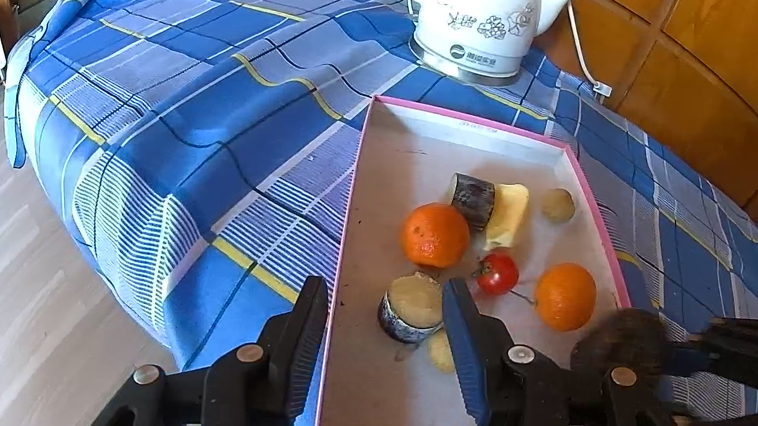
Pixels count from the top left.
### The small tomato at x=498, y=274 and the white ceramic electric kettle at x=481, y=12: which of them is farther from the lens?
the white ceramic electric kettle

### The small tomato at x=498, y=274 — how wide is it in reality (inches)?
roughly 1.0 inches

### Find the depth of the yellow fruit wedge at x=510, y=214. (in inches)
roughly 8.4 inches

